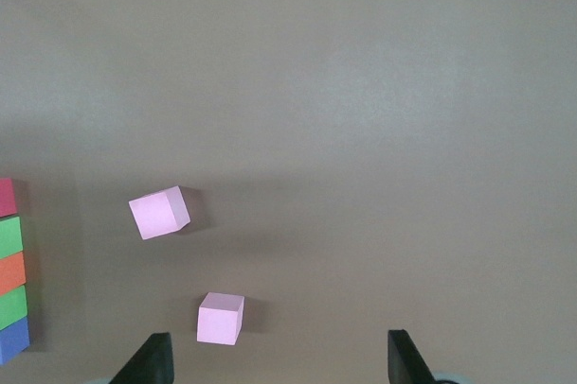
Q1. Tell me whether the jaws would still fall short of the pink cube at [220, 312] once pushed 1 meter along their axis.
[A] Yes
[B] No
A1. [B] No

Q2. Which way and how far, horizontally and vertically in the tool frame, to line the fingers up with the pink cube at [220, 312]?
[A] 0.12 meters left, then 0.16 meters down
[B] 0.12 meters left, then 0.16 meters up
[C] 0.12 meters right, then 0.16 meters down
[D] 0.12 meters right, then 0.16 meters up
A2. [A] 0.12 meters left, then 0.16 meters down

